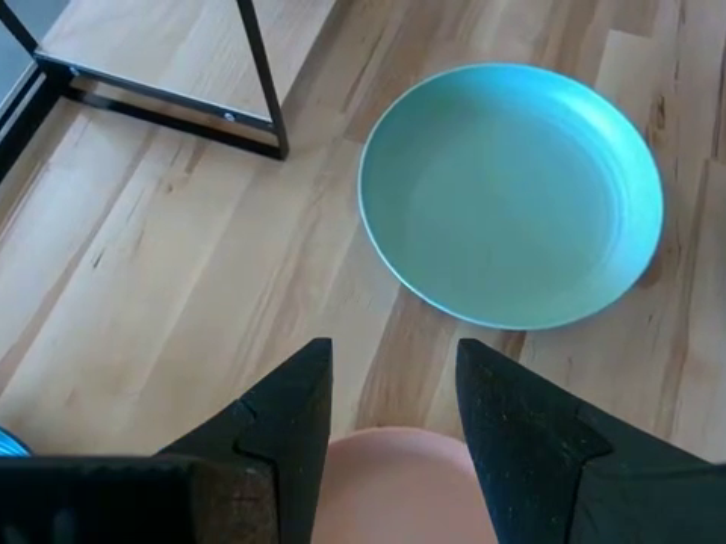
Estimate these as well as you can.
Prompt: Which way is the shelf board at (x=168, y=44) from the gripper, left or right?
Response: Confirmed: left.

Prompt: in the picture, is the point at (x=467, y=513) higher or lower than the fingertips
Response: The point at (x=467, y=513) is lower in the picture.

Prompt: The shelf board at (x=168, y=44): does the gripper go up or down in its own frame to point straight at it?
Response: To aim directly at the shelf board at (x=168, y=44), the end effector must shift, in its own frame, up.

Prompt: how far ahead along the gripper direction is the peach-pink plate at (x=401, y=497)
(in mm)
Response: Looks like 135 millimetres.

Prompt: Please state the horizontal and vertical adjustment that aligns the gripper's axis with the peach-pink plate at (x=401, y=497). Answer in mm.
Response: To line the gripper up with the peach-pink plate at (x=401, y=497) in its own frame, it should move 17 millimetres right and 171 millimetres down.

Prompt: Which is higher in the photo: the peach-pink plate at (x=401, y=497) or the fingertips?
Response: The fingertips are higher in the photo.

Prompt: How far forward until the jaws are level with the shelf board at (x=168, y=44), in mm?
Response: About 299 millimetres, forward only.

